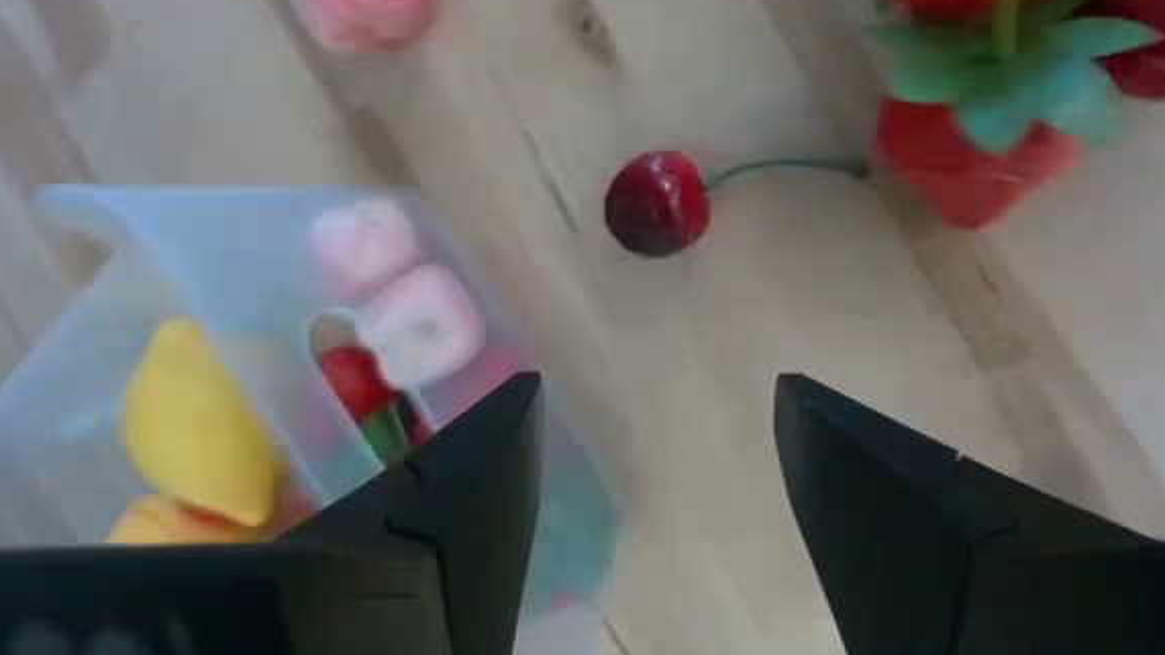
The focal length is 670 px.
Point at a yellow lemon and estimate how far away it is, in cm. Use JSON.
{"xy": [196, 439], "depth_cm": 17.2}
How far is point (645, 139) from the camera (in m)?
0.153
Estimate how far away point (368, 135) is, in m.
0.178
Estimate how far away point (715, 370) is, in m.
0.161
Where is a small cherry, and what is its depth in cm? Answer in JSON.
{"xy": [660, 205], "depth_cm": 13.2}
